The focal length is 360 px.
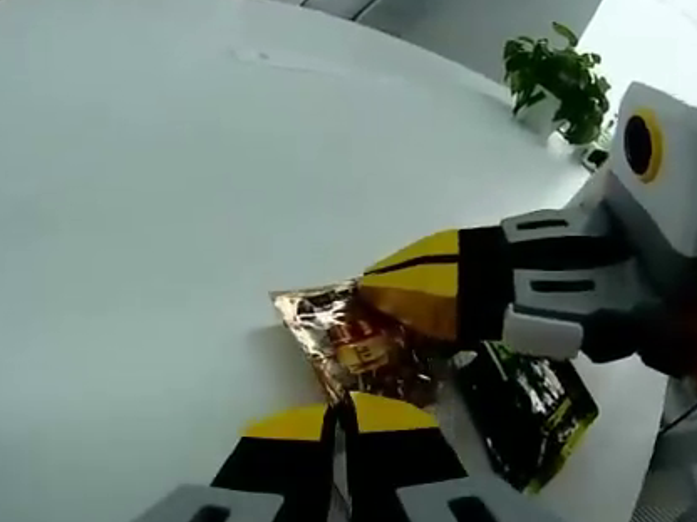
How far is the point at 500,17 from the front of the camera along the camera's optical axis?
6.831 ft

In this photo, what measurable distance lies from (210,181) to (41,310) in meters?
0.128

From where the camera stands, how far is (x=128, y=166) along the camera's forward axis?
180 millimetres

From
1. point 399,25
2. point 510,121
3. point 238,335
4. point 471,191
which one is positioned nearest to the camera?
point 238,335

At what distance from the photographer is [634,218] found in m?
0.113

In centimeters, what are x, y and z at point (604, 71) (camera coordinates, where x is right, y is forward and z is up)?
(178.4, 169.3, 124.7)

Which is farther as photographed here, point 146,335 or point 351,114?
point 351,114

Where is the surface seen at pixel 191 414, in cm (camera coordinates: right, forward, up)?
(-5.8, 11.5, -5.9)

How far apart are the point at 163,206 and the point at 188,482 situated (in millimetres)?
140

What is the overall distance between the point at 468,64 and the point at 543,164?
2.318 metres

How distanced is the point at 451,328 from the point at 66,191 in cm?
20.8

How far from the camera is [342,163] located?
28.0 cm

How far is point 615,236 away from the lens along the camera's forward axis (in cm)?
12.7

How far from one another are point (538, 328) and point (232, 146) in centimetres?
22.2

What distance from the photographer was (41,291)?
111 millimetres

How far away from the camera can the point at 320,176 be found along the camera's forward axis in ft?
0.832

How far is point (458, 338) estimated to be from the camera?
138 millimetres

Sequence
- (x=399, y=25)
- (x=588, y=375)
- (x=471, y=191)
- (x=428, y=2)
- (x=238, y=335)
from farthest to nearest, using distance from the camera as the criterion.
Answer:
(x=399, y=25)
(x=428, y=2)
(x=471, y=191)
(x=588, y=375)
(x=238, y=335)

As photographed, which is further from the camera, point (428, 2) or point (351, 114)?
point (428, 2)

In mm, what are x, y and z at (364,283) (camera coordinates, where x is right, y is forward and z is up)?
(7, 158, -10)

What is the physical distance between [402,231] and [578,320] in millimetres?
155

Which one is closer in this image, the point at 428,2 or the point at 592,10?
the point at 592,10

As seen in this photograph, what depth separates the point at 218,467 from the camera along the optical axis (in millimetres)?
106
